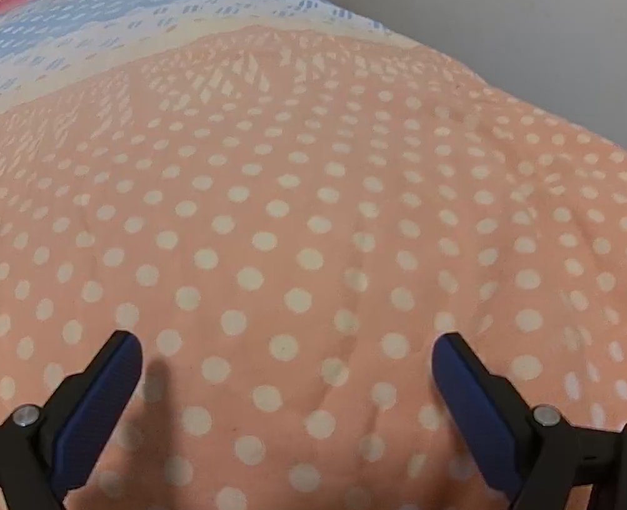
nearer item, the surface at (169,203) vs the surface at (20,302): the surface at (20,302)
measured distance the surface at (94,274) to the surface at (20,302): 4.3 centimeters
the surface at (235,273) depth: 16.7 centimeters
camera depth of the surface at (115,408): 9.0 centimeters
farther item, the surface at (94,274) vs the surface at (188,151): the surface at (188,151)
